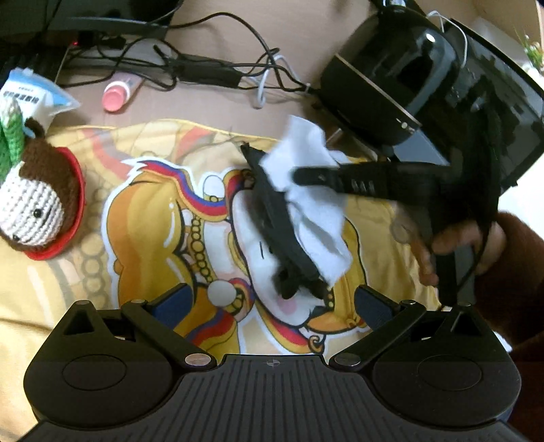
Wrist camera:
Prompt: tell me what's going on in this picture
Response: a black two-fingered gripper faces a table with a yellow printed cloth, while a hand on the right holds a black tool near a crumpled whitish and black item, with a fuzzy brown and white thing on the left and cables at the back.

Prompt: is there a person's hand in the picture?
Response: yes, a hand shows on the right side.

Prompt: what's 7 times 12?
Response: it's 84

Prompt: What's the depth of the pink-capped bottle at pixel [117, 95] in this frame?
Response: 214 millimetres

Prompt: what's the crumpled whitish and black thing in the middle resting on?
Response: the yellow printed cloth

